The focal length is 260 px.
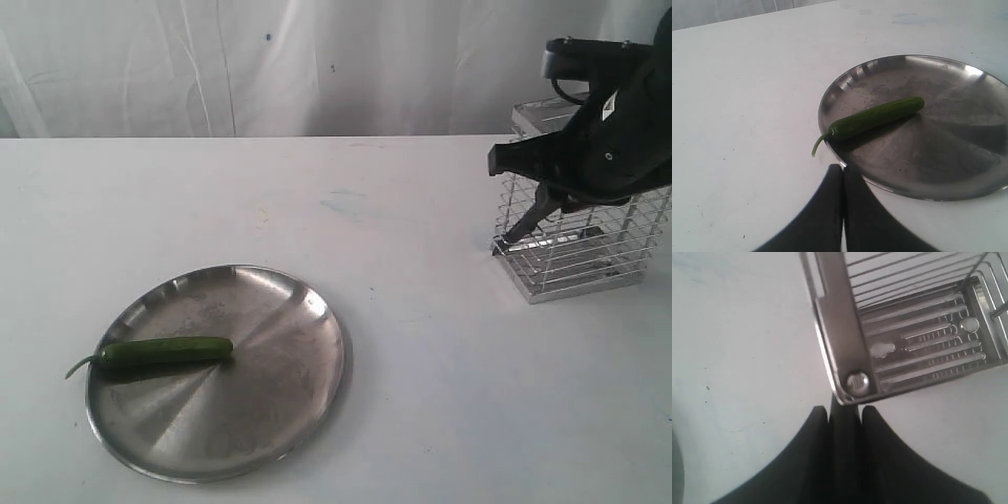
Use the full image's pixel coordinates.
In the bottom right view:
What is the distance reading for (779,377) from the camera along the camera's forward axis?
0.967ft

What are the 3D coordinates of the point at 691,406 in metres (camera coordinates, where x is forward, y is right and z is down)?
(0.294, -0.166, 0.045)

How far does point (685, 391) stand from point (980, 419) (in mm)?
326

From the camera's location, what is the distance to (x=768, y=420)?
0.938ft

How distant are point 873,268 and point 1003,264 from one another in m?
0.15

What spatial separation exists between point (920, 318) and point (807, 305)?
0.13m

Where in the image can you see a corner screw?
[857,382]

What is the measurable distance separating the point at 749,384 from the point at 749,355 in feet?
0.11

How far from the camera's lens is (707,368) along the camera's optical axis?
30.2 cm

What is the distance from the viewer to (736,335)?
1.009 ft

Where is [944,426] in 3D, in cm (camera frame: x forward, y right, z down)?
(27.5, 11.1, 6.4)

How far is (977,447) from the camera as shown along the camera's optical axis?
0.885 ft

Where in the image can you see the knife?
[845, 462]

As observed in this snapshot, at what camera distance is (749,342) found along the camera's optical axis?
0.30m

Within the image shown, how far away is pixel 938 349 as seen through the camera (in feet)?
0.94

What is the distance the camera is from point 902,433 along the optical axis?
276mm
